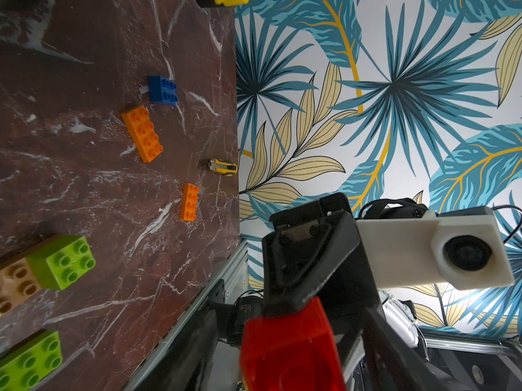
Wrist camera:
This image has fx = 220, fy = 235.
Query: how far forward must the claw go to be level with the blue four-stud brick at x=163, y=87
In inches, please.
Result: 11.0 inches.
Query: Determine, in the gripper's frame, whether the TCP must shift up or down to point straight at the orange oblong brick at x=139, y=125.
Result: To aim directly at the orange oblong brick at x=139, y=125, the end effector must shift, in its own frame, up.
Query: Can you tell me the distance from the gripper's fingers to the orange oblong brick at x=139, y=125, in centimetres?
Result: Around 30.2 centimetres, I'd say.
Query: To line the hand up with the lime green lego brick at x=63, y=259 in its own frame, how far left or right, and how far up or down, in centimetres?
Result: Move the gripper 19.1 centimetres left and 4.3 centimetres down.
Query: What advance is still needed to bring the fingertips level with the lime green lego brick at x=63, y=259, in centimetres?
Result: Approx. 8.1 centimetres.
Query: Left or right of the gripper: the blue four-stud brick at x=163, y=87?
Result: Should be left.
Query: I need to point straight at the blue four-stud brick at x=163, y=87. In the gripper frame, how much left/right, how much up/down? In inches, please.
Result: The sideways and vertical offset from the gripper's axis to the blue four-stud brick at x=163, y=87 is 6.9 inches left and 3.0 inches up.
